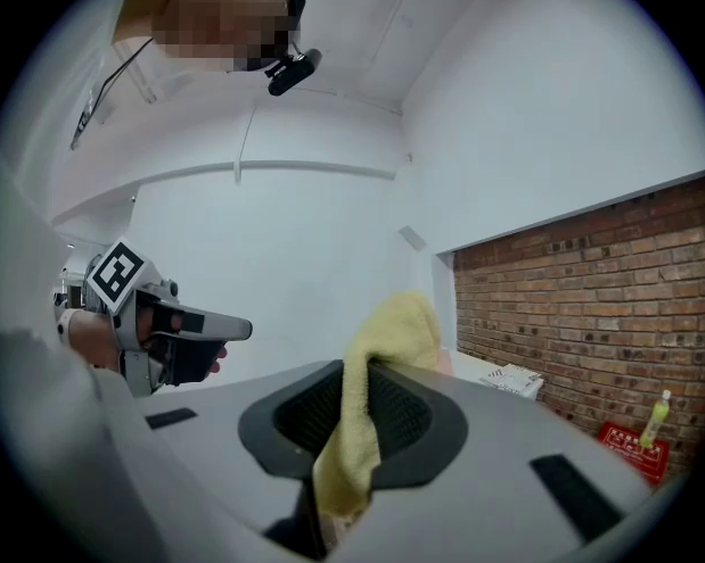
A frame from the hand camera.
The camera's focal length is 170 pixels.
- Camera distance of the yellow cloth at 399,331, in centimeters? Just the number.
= 11
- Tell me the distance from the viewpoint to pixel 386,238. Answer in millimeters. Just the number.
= 1268
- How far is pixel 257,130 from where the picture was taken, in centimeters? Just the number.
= 101
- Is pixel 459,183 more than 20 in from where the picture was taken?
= Yep.
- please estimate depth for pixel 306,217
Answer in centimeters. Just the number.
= 114
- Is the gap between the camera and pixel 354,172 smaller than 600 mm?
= Nope.
